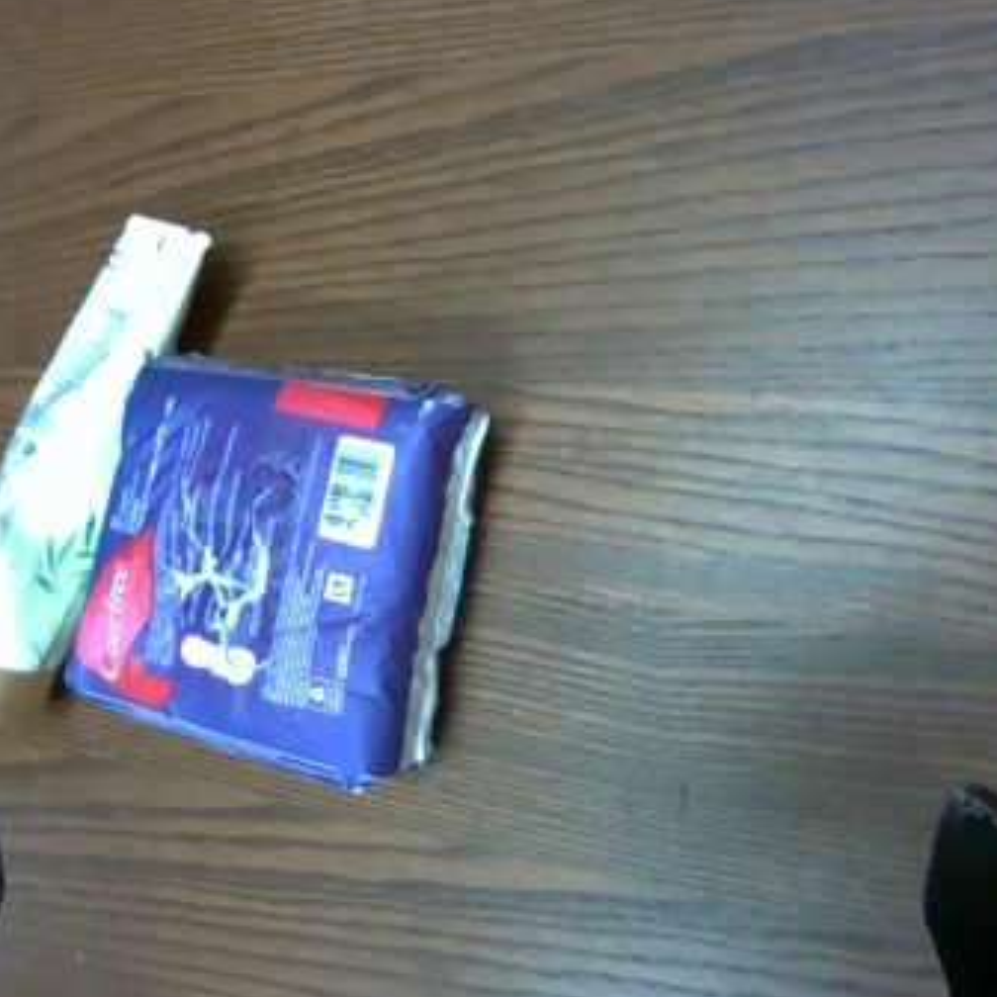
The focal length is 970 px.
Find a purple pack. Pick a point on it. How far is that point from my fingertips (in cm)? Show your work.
Where the fingertips would meet: pixel (454, 836), depth ≈ 9.5 cm
Purple pack: pixel (271, 603), depth ≈ 30.6 cm
Forward = object depth − fingertip depth = 30.6 − 9.5 = 21.1 cm
Right of the fingertips ≈ -5.9 cm
Down from the fingertips ≈ 0.4 cm
Distance = √(forward² + right² + down²) = √(21.1² + (-5.9)² + 0.4²) = 21.9 cm
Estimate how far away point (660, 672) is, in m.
0.32
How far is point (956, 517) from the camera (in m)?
0.29
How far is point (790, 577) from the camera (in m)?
0.31
